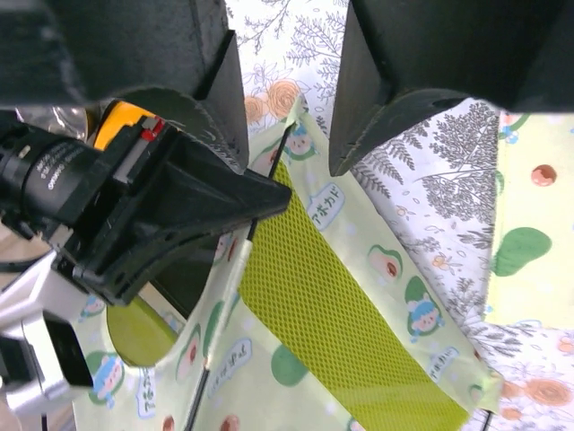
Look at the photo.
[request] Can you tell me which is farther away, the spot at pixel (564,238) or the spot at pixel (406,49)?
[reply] the spot at pixel (564,238)
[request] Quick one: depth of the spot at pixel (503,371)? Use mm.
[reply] 380 mm
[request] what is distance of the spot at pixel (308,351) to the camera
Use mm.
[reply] 276 mm
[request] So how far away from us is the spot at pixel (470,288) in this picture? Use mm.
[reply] 353 mm
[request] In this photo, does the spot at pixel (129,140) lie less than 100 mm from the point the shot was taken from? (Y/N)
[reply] N
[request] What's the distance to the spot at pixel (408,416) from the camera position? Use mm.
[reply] 328 mm
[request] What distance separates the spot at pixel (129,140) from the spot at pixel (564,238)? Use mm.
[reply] 332 mm
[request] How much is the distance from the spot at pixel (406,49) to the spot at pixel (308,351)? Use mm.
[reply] 258 mm
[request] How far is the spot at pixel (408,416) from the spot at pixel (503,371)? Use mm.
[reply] 135 mm
